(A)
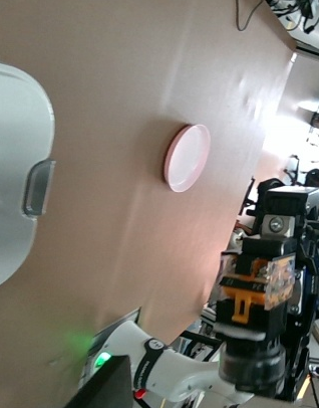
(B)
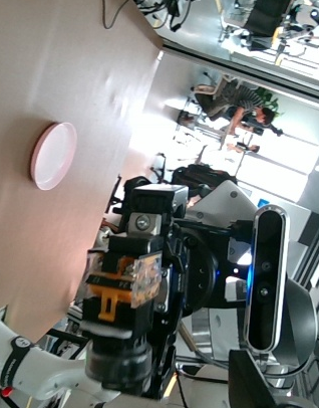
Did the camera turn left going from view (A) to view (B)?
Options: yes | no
no
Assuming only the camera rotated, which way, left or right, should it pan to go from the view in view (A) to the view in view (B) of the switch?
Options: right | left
right
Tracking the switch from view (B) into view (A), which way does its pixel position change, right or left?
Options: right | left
right
